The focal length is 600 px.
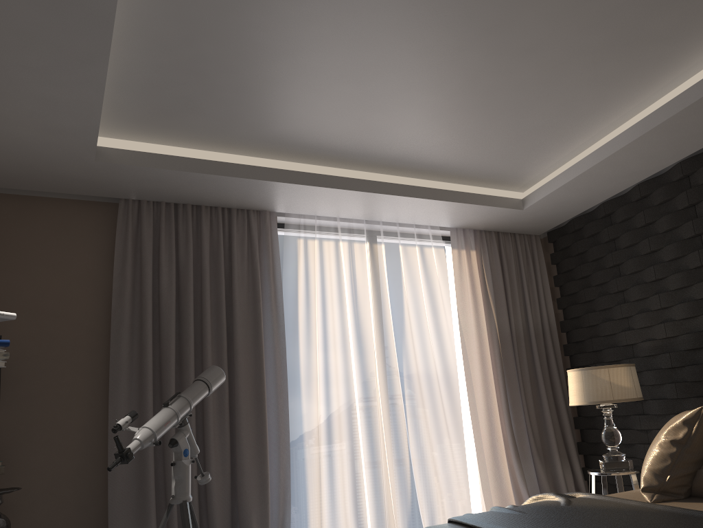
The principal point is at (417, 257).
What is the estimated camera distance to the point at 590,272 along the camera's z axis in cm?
483

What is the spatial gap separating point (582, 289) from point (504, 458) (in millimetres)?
1492

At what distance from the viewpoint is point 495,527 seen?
92.1 inches

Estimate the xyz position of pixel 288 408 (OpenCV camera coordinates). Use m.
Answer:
(-0.84, 0.98, 3.93)

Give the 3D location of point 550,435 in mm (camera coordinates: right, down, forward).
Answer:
(1055, 1415, 4820)

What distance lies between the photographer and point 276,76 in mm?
2904

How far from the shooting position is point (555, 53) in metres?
2.92

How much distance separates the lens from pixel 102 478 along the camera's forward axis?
343 centimetres

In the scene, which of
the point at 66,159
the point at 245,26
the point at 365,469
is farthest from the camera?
the point at 365,469

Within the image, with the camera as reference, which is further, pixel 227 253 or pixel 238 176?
pixel 227 253

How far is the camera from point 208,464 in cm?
353

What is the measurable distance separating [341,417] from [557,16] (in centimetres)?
287

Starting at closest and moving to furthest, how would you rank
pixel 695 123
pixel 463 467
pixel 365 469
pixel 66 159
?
pixel 66 159
pixel 695 123
pixel 365 469
pixel 463 467

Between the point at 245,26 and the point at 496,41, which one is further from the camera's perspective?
the point at 496,41

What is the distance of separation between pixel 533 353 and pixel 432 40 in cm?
307

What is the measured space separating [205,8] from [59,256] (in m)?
2.02

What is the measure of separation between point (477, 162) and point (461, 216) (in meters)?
0.67

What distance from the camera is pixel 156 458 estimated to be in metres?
3.53

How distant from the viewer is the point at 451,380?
4675 millimetres

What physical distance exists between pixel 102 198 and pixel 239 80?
4.95 feet

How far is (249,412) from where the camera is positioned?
374 centimetres

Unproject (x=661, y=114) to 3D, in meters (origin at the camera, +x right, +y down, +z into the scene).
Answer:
(1.36, -0.80, 3.36)
